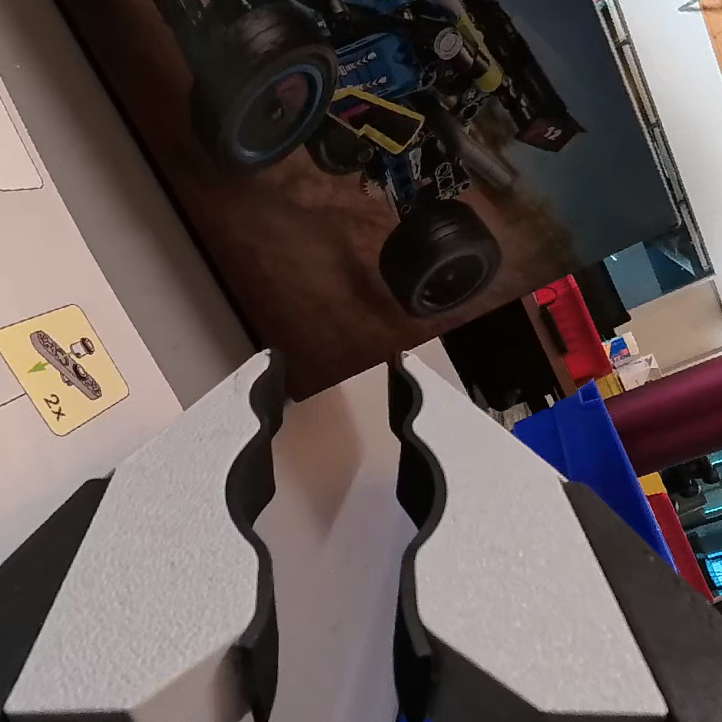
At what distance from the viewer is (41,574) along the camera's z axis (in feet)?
0.242

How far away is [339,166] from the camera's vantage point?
0.203 metres

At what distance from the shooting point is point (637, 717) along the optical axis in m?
0.061

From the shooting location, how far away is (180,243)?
0.214 meters

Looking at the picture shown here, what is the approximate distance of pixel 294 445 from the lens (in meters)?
0.228

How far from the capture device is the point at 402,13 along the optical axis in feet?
0.618

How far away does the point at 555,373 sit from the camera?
5.362 ft

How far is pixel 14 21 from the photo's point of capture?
184 mm
